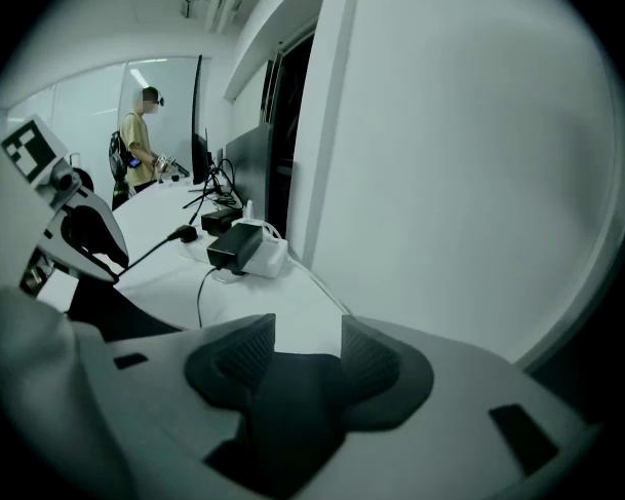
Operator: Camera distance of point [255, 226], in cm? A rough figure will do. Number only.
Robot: 25
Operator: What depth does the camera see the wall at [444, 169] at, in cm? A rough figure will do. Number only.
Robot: 14
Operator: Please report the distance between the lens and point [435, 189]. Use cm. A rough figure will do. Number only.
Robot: 15
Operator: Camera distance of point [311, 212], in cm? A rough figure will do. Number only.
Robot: 34
